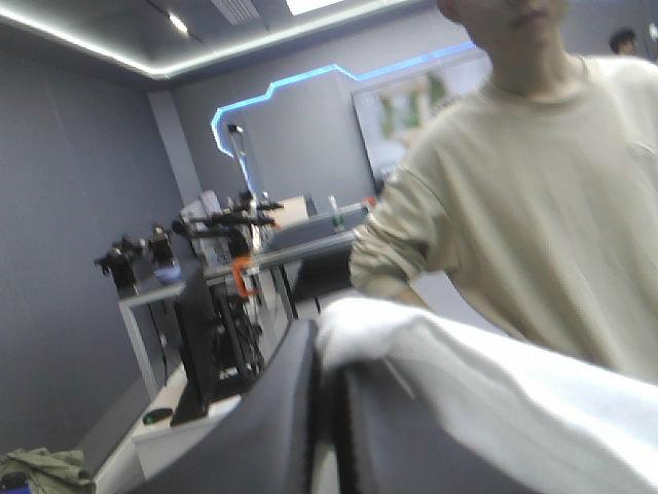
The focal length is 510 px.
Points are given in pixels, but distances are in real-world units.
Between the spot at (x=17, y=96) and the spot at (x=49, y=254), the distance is 1.2 m.
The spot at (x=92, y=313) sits 3.8 m from the camera.
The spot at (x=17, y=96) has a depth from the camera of 3.6 m.
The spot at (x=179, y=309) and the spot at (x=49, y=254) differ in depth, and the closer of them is the spot at (x=179, y=309).
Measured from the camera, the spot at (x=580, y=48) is 5.0 m away.
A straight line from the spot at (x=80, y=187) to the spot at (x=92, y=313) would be 1.0 m long.
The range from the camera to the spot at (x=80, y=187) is 4.1 m.
